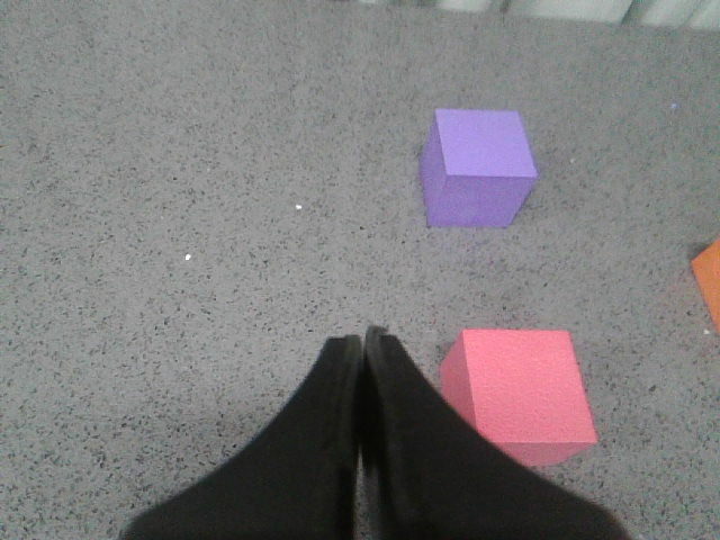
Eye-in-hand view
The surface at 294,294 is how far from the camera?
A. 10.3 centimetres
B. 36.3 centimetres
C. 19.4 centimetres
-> B. 36.3 centimetres
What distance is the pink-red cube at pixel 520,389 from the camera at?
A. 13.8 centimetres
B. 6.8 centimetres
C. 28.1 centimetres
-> C. 28.1 centimetres
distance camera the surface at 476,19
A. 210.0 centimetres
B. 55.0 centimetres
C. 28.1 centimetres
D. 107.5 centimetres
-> B. 55.0 centimetres
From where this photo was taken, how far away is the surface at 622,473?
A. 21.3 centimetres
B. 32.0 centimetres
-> B. 32.0 centimetres
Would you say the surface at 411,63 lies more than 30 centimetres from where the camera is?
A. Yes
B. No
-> A. Yes
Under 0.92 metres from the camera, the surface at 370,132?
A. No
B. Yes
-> B. Yes
